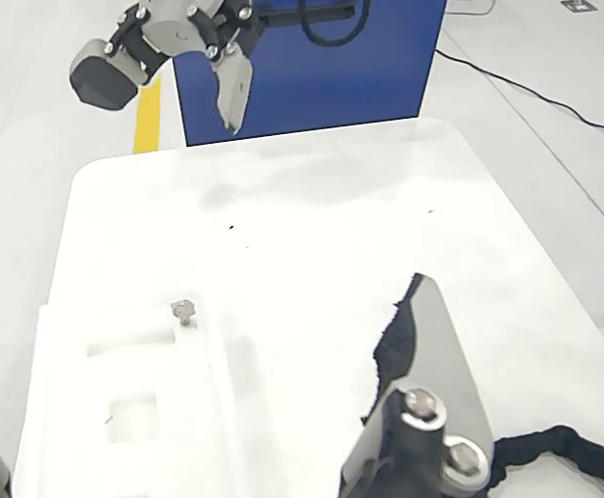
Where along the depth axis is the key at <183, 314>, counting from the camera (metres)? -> Close to 0.485 metres.
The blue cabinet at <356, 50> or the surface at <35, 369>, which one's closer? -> The closer one is the surface at <35, 369>.
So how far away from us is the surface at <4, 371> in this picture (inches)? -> Approximately 42.3 inches.
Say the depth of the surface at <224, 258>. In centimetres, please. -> Maybe 58.9 centimetres.
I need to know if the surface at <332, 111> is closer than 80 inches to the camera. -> Yes.
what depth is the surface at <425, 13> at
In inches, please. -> 28.7 inches.
